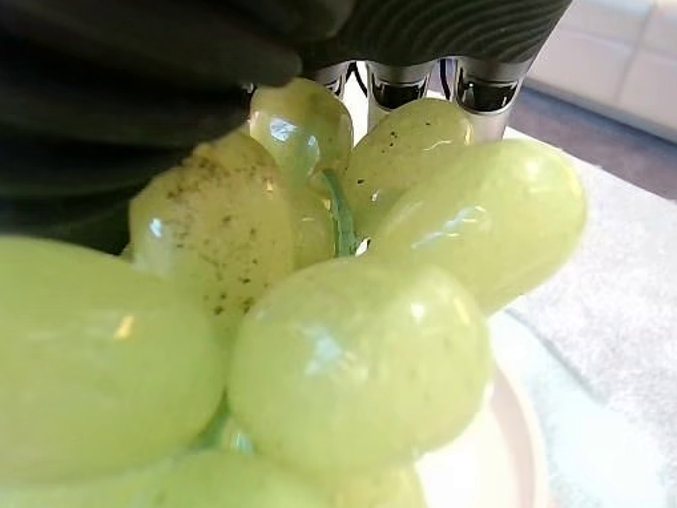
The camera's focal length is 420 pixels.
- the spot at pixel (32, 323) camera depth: 42 millimetres
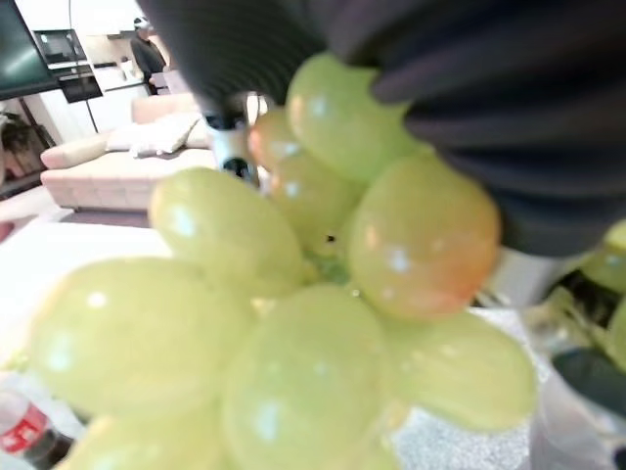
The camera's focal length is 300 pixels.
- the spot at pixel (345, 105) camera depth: 70 millimetres
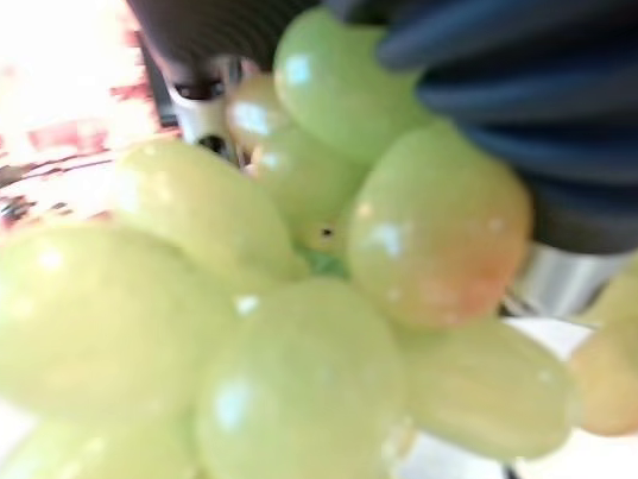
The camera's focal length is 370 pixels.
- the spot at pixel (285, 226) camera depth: 82 millimetres
